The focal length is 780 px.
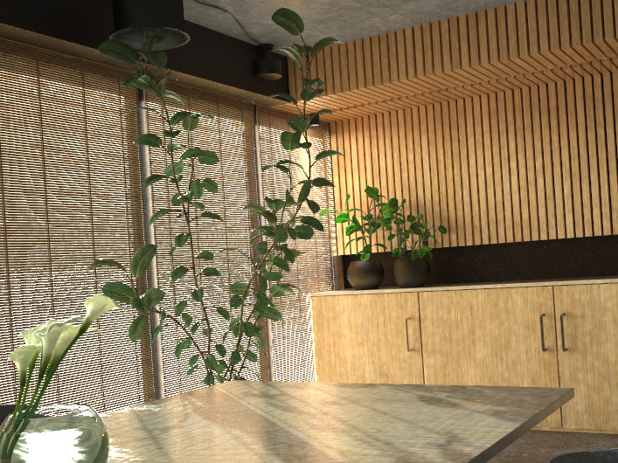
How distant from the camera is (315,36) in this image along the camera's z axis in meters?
6.71

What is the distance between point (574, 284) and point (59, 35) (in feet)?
14.3

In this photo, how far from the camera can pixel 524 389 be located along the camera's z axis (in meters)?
3.29

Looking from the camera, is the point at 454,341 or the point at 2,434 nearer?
the point at 2,434

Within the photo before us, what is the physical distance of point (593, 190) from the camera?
271 inches

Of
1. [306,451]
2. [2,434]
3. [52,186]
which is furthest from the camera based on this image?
[52,186]

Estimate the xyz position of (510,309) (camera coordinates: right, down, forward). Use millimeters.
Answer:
(1751, 678, 6662)

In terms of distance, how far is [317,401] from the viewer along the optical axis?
132 inches

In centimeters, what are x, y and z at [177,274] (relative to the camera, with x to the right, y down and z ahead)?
(-94, 31, 556)

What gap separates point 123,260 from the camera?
564 cm

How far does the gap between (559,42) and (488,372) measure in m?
2.83

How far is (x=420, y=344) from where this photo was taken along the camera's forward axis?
7.11 meters

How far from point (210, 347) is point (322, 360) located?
2.07 metres

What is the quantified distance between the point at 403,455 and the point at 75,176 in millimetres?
3725

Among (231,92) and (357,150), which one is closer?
(231,92)

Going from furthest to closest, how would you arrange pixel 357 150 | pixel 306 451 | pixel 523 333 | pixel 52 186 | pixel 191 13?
1. pixel 357 150
2. pixel 523 333
3. pixel 191 13
4. pixel 52 186
5. pixel 306 451

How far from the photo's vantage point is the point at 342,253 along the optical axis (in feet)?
27.1

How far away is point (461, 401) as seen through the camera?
3.11 metres

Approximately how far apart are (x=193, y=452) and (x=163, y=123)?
4004mm

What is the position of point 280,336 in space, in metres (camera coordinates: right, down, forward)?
(-0.27, 0.99, 7.24)

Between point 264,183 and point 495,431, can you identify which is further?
point 264,183

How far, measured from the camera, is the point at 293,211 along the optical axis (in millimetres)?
7613

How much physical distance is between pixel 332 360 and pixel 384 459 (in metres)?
5.37
